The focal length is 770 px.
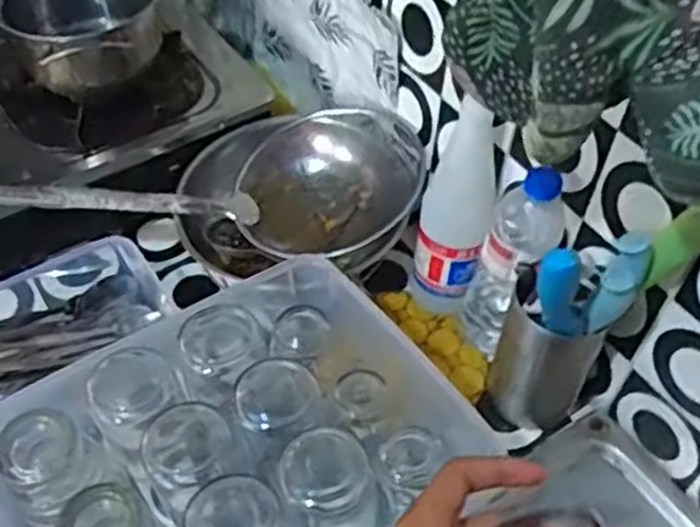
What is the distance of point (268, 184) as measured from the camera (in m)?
0.919

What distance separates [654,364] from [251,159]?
0.486 meters

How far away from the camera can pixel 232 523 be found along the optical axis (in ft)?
2.062

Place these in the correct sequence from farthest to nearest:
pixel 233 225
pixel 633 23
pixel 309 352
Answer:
pixel 233 225 > pixel 309 352 > pixel 633 23

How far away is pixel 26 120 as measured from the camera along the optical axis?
2.770 ft

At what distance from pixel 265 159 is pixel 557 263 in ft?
1.550

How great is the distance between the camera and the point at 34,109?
0.848 metres

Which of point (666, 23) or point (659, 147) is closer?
point (666, 23)

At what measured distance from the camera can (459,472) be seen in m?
0.383

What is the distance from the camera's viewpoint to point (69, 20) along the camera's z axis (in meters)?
0.913

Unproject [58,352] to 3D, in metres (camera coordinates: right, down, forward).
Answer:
(-0.280, 0.085, 0.737)

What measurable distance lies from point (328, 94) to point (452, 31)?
560mm

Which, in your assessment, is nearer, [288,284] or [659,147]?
[659,147]

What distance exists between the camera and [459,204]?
2.520 feet

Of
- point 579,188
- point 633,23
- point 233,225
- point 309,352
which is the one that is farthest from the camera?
point 233,225

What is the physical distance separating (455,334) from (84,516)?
42.9 cm

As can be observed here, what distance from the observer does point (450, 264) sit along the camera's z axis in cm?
78.7

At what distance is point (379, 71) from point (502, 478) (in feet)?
1.905

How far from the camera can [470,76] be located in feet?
1.499

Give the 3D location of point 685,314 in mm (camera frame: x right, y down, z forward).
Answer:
(271, 42, 629)

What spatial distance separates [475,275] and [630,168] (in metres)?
0.218

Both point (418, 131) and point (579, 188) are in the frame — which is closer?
point (579, 188)

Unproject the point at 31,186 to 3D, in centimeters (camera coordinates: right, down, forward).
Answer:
(-32.3, -7.8, 78.2)
